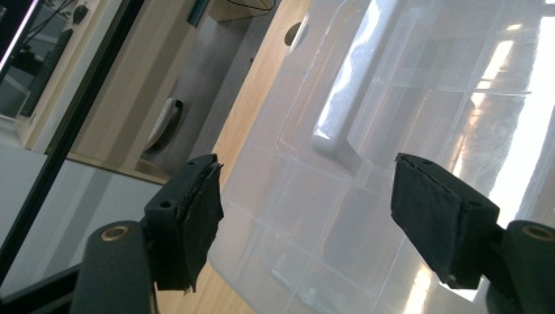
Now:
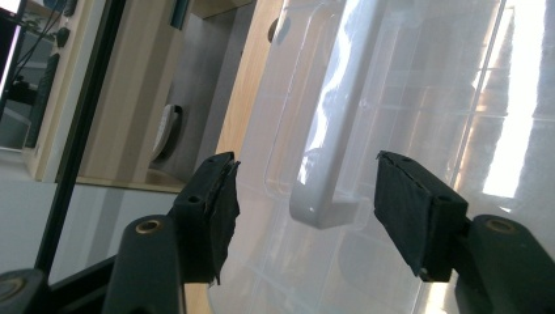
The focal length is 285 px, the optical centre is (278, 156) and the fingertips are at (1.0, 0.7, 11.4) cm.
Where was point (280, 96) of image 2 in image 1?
[301, 72]
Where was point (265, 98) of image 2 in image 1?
[286, 74]
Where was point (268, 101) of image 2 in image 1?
[289, 76]
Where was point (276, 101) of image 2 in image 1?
[297, 77]
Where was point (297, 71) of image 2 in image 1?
[318, 52]
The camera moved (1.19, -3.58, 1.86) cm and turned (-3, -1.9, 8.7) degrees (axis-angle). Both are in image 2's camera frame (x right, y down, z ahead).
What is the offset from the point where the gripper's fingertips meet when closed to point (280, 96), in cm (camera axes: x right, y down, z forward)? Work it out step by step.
In image 1: (301, 72)
Lens distortion: small
Without the rotation = (301, 72) rotated by (3, 1.9, -8.7) degrees = (297, 52)
Disparity in y = 52 - 96 = -44 px
Pixels from centre = 52 - 156 = -104 px
Depth = (focal length × move down - pixels from centre × move ahead) / disparity = (285 × (-3.58) - (-104) × 1.86) / (-44) = (-1020.3 - (-193.44)) / (-44) = -826.86 / (-44) = 18.8 cm
Right of the camera = (x - centre x) × depth / focal length = (280 - 278) × 18.8 / 285 = 0.1 cm
Down from the camera = (y - centre y) × depth / focal length = (96 - 156) × 18.8 / 285 = -4.0 cm
From the fingertips = (right, down, depth) - fingertips = (0.1, -4.0, 18.8) - (1.0, 0.7, 11.4) = (-0.9, -4.7, 7.4) cm
Between the fingers? no
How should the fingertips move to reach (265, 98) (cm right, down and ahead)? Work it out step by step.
In image 1: (286, 74)
Lens distortion: small
Without the rotation = (286, 74) rotated by (3, 1.9, -8.7) degrees = (282, 57)
Disparity in y = 57 - 98 = -41 px
Pixels from centre = 57 - 156 = -99 px
Depth = (focal length × move down - pixels from centre × move ahead) / disparity = (285 × (-3.58) - (-99) × 1.86) / (-41) = (-1020.3 - (-184.14)) / (-41) = -836.16 / (-41) = 20.4 cm
Right of the camera = (x - centre x) × depth / focal length = (265 - 278) × 20.4 / 285 = -0.9 cm
Down from the camera = (y - centre y) × depth / focal length = (98 - 156) × 20.4 / 285 = -4.2 cm
From the fingertips = (right, down, depth) - fingertips = (-0.9, -4.2, 20.4) - (1.0, 0.7, 11.4) = (-1.9, -4.9, 9.0) cm
Between the fingers? no
